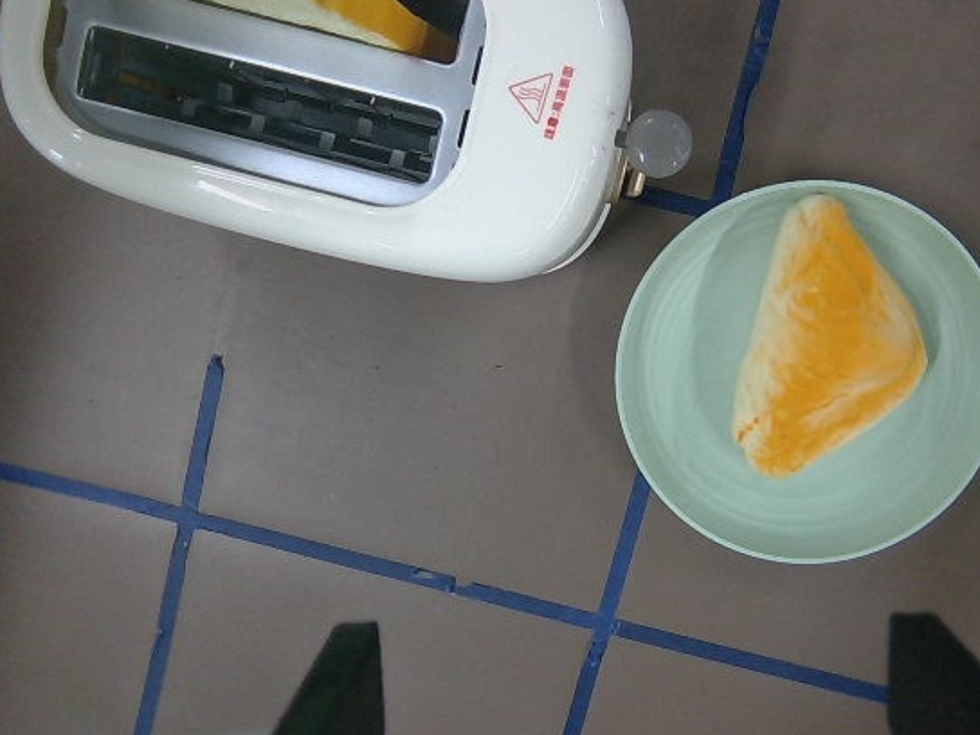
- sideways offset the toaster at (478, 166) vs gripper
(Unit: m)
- 0.043 meters left, more or less.
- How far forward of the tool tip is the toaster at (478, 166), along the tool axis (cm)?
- The toaster at (478, 166): 13.8 centimeters.
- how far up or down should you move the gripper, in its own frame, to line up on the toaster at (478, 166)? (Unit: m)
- It's 0.104 meters up.
